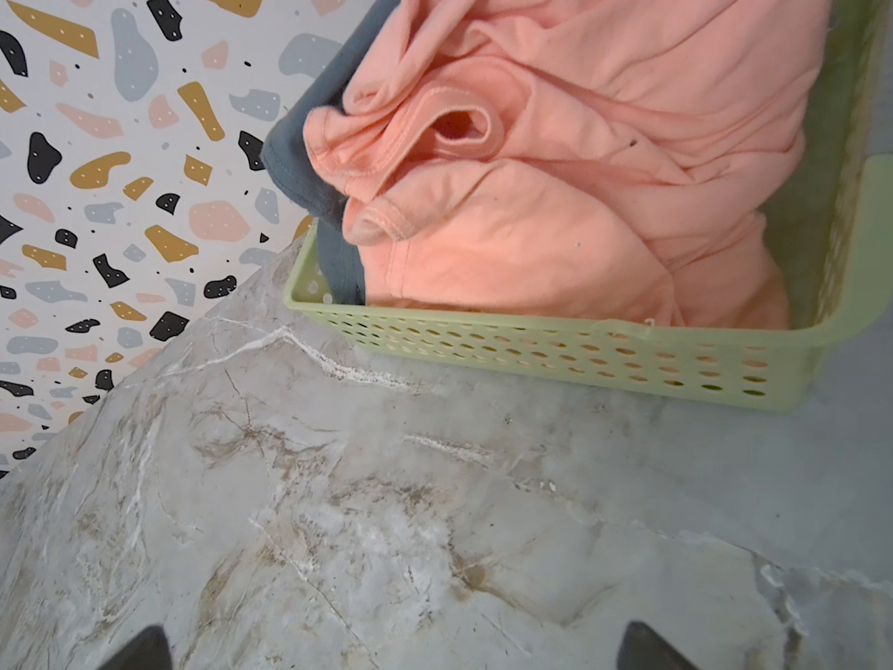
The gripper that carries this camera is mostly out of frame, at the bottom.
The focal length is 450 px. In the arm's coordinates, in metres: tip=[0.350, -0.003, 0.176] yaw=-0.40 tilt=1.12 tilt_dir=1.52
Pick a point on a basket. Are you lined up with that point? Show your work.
Basket: at (563, 352)
Spot straight below the gripper: (586, 661)
Error right in the picture ≈ 0.028 m (measured parallel to the ground, though from here the point appears left of the landing spot)
Error up in the picture ≈ 0.121 m
Picture right, in the arm's axes = (cos(yaw), sin(yaw)) = (cos(-0.40), sin(-0.40)) = (0.921, -0.389)
Picture up, in the arm's axes = (-sin(yaw), cos(yaw)) = (0.389, 0.921)
Move = error right × picture right + error up × picture up = 0.028 × (0.921, -0.389) + 0.121 × (0.389, 0.921) = (0.073, 0.101) m
Goal = tip + move = (0.350, -0.003) + (0.073, 0.101) = (0.423, 0.098) m
Distance to move = √(0.073² + 0.101²) = 0.125 m
Lined up (within 0.02 m)? 0.125 ≥ 0.02, so no
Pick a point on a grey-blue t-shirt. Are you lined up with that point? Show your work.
Grey-blue t-shirt: at (296, 163)
Spot straight below the gripper: (586, 661)
Error right in the picture ≈ -0.059 m
Error up in the picture ≈ 0.203 m
Picture right, in the arm's axes = (cos(yaw), sin(yaw)) = (cos(-0.40), sin(-0.40)) = (0.921, -0.389)
Picture up, in the arm's axes = (-sin(yaw), cos(yaw)) = (0.389, 0.921)
Move = error right × picture right + error up × picture up = -0.059 × (0.921, -0.389) + 0.203 × (0.389, 0.921) = (0.025, 0.210) m
Goal = tip + move = (0.350, -0.003) + (0.025, 0.210) = (0.375, 0.207) m
Distance to move = √(0.025² + 0.210²) = 0.211 m
Lined up (within 0.02 m)? 0.211 ≥ 0.02, so no
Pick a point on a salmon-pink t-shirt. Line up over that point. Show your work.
Salmon-pink t-shirt: at (563, 198)
Spot straight below the gripper: (586, 661)
Error right in the picture ≈ 0.050 m (measured parallel to the ground, though from here the point appears left of the landing spot)
Error up in the picture ≈ 0.161 m
Picture right, in the arm's axes = (cos(yaw), sin(yaw)) = (cos(-0.40), sin(-0.40)) = (0.921, -0.389)
Picture up, in the arm's axes = (-sin(yaw), cos(yaw)) = (0.389, 0.921)
Move = error right × picture right + error up × picture up = 0.050 × (0.921, -0.389) + 0.161 × (0.389, 0.921) = (0.109, 0.129) m
Goal = tip + move = (0.350, -0.003) + (0.109, 0.129) = (0.459, 0.126) m
Distance to move = √(0.109² + 0.129²) = 0.169 m
Lined up before moving (within 0.02 m)? 0.169 ≥ 0.02, so no
